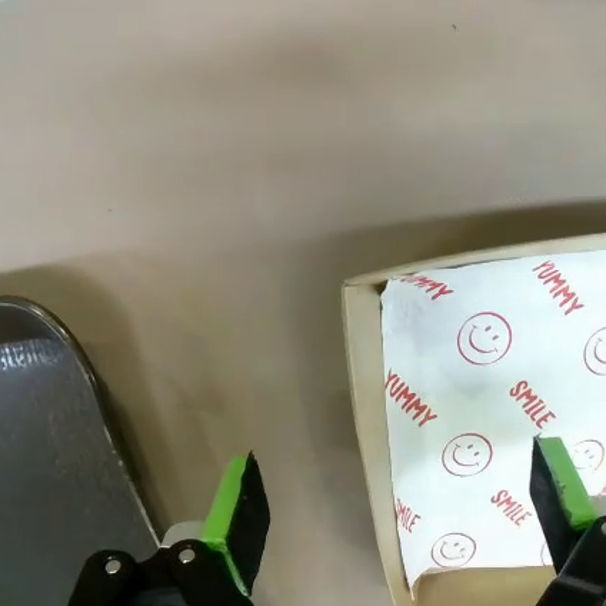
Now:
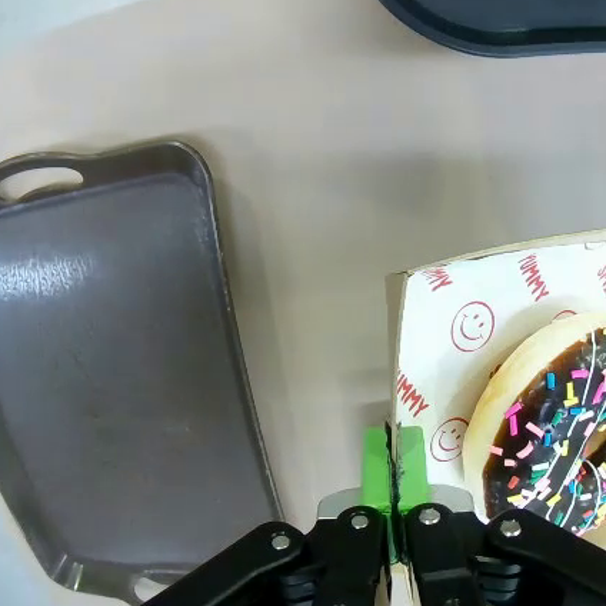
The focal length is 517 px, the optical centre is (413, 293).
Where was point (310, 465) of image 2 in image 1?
out of view
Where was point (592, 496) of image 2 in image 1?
out of view
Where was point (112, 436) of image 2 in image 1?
out of view
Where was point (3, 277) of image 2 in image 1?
out of view
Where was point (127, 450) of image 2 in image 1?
out of view
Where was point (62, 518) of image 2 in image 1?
out of view
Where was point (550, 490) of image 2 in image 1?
out of view
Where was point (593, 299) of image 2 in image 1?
moved
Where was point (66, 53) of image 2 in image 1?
out of view
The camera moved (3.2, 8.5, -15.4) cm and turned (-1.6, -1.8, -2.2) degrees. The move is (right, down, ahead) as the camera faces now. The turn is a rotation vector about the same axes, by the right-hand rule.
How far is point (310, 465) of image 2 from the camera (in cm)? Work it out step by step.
In image 1: out of view, so can't triangulate
Depth ~ 37.3 cm
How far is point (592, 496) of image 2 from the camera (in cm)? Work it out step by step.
In image 1: out of view, so can't triangulate
Depth ~ 17.1 cm
